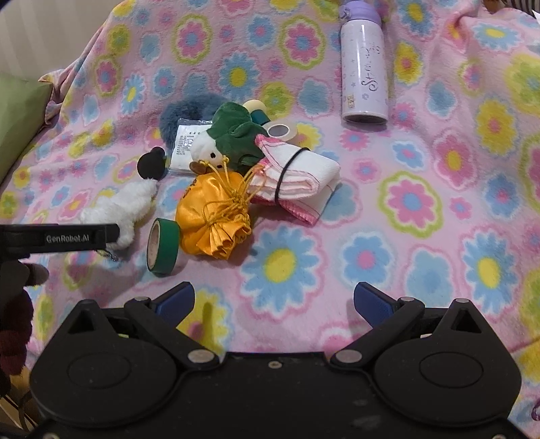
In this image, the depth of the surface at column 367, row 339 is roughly 6.3 cm.
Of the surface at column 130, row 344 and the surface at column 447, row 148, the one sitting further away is the surface at column 447, row 148.
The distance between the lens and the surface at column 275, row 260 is 20.5 cm.
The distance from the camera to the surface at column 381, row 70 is 26.0 cm.
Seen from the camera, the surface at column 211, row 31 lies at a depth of 28.0 cm.
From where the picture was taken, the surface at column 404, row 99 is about 27.5 cm away.
